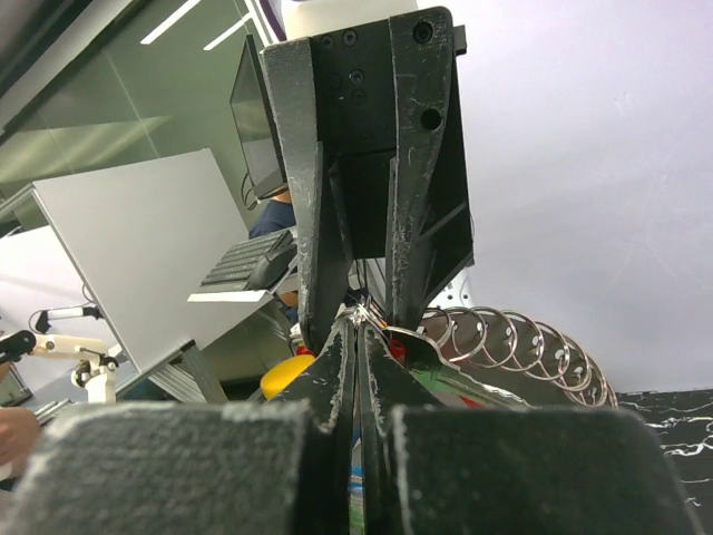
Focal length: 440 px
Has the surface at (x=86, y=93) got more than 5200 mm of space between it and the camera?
No
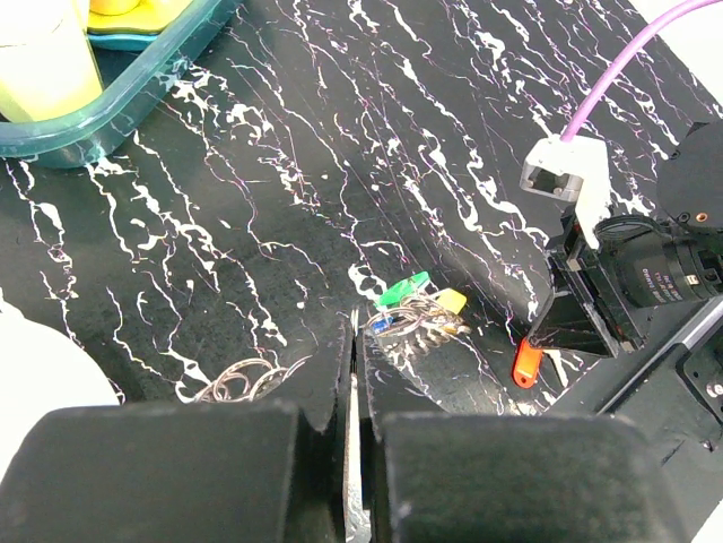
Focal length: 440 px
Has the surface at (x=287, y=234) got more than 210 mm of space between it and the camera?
Yes
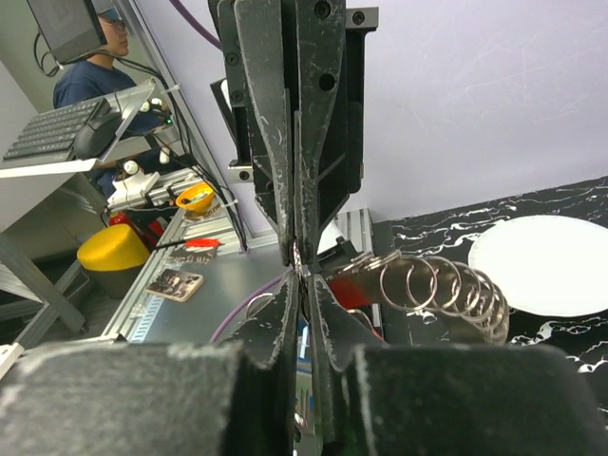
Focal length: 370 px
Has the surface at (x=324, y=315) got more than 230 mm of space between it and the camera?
No
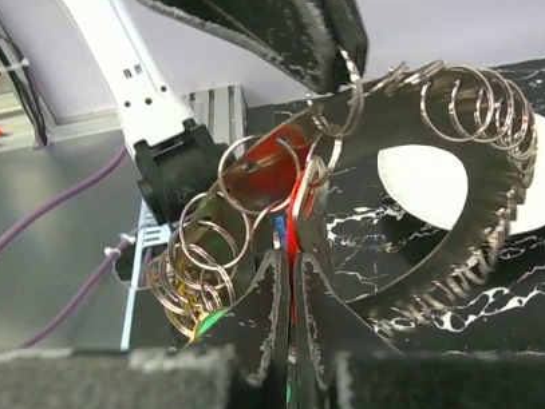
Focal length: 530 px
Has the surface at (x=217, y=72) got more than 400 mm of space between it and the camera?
Yes
